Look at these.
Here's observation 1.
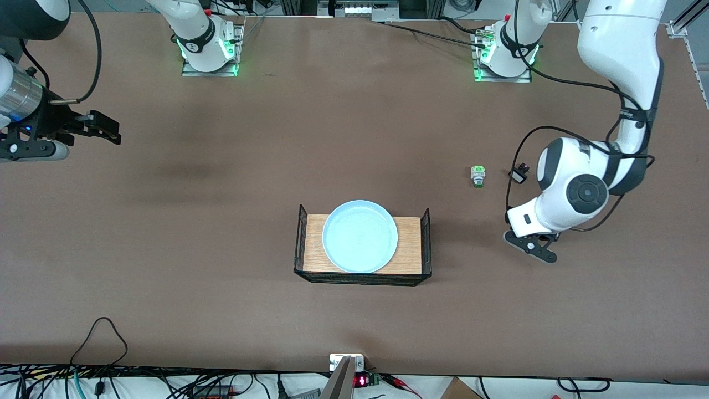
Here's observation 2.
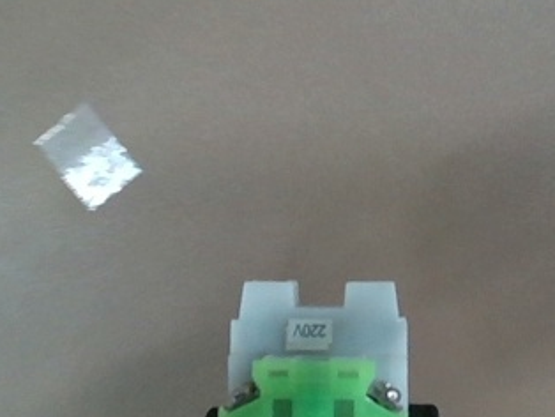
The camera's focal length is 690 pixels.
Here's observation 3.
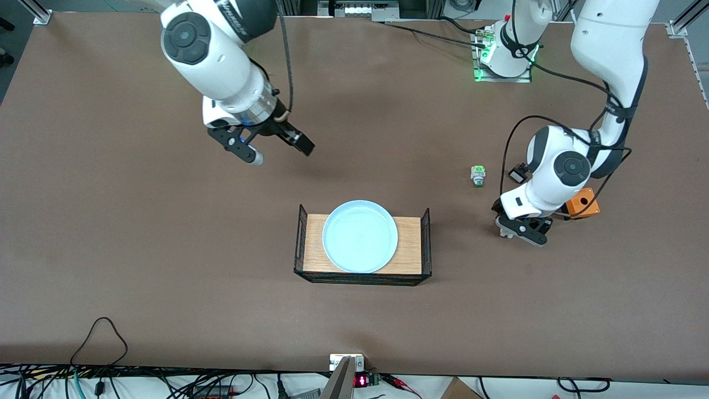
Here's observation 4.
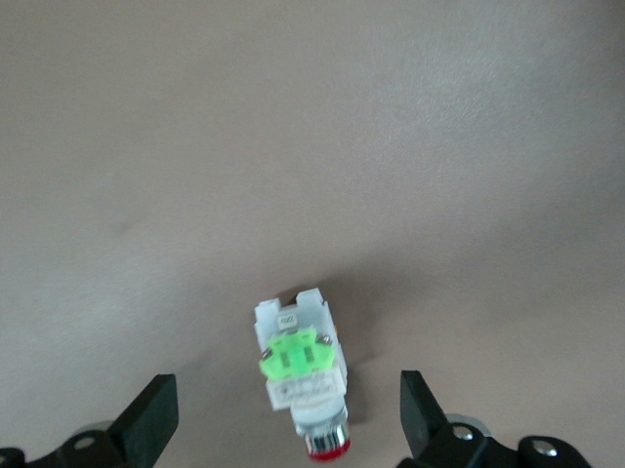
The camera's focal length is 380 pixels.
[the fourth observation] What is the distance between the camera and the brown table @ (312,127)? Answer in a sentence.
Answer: The camera sees the brown table @ (312,127) at a depth of 195 mm.
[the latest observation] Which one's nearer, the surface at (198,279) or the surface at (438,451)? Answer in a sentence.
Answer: Of the surface at (198,279) and the surface at (438,451), the camera is closer to the surface at (438,451).
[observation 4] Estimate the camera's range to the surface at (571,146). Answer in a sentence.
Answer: The distance between the lens and the surface at (571,146) is 186 mm.
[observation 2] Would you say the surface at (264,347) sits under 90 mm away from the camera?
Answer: no
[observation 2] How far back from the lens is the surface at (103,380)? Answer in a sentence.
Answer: The distance between the lens and the surface at (103,380) is 258 mm.
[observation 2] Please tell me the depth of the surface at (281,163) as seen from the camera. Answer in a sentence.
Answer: The camera depth at the surface at (281,163) is 229 mm.
